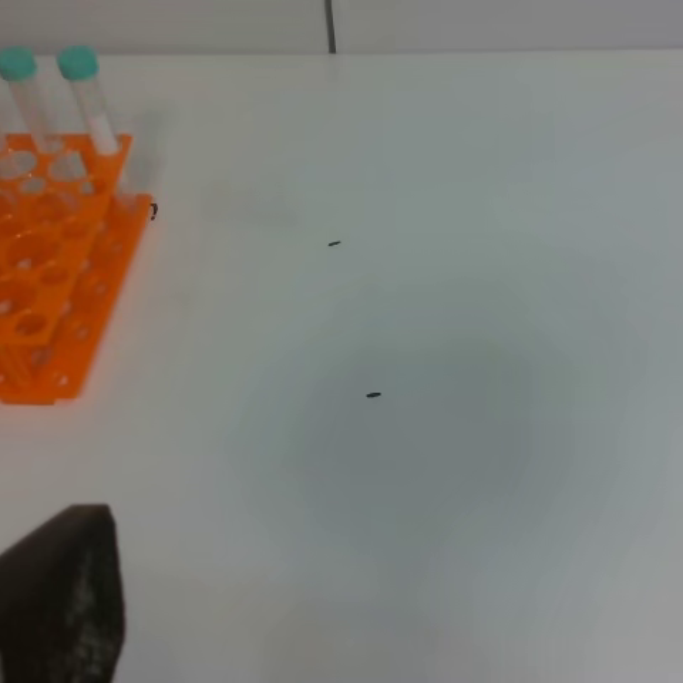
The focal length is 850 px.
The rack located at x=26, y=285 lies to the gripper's left.
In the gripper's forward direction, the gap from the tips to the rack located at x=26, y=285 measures 13.1 in.
